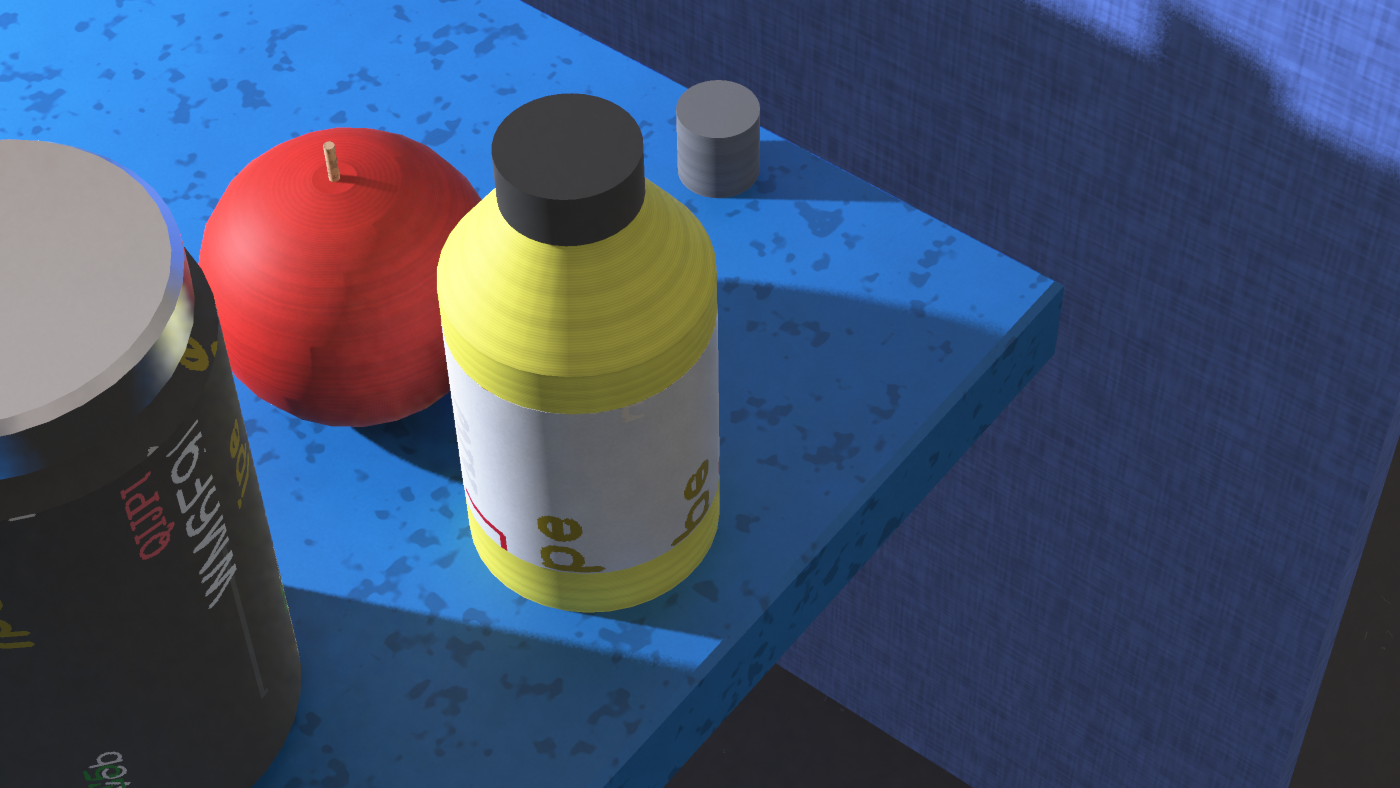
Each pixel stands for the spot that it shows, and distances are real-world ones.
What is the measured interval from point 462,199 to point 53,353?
0.158 meters

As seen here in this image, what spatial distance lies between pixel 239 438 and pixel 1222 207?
0.608 metres

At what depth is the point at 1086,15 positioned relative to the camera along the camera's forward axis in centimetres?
98.6

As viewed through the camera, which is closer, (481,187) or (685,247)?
(685,247)

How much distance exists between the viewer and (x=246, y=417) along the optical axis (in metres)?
0.606

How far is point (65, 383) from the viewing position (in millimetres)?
429

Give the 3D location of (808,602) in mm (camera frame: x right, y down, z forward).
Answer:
(25, 49, 590)

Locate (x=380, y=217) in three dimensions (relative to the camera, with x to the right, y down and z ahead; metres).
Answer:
(-0.071, -0.039, 0.560)

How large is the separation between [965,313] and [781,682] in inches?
34.55

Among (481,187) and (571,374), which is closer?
(571,374)

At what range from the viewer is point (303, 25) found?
2.284ft

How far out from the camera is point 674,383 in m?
0.519

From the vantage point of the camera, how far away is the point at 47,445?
0.430 metres

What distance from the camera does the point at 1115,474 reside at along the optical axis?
45.74 inches

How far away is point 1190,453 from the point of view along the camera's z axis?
1117mm

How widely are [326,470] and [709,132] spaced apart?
0.130 meters

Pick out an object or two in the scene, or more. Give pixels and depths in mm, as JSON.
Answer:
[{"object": "bottle", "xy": [583, 363], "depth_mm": 504}]

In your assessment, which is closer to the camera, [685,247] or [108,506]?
[108,506]
